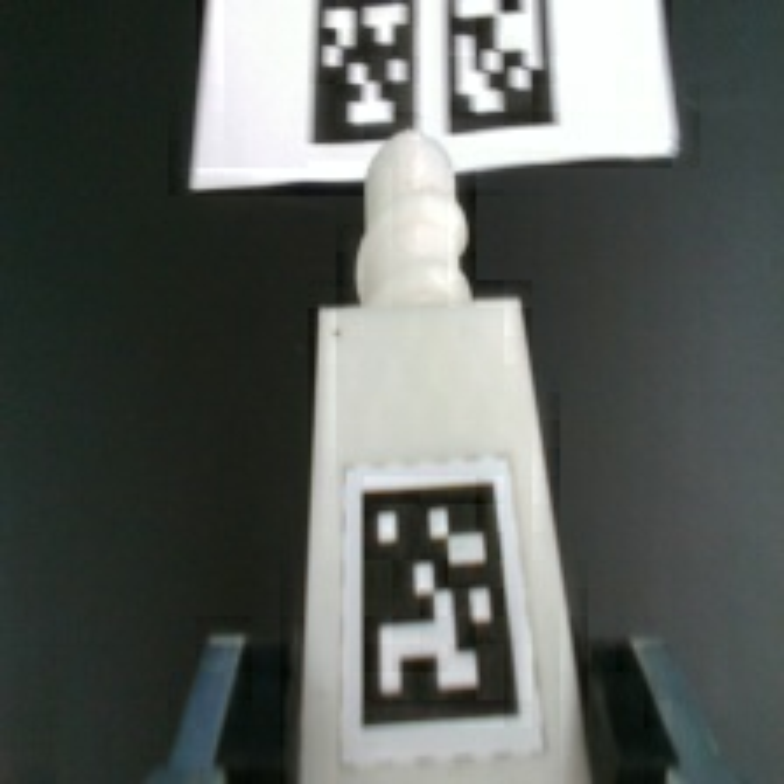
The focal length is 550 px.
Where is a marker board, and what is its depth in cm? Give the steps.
Pixel: (264, 106)
Endpoints: (197, 96), (673, 96)
Size in the image = 673 − 197 = 476 px
True size ≈ 21.5 cm
Depth = focal length × true size ÷ size in the image = 550 × 21.5 ÷ 476 = 24.8 cm
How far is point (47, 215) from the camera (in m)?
0.248
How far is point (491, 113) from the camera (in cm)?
24.8
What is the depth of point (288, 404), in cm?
22.5
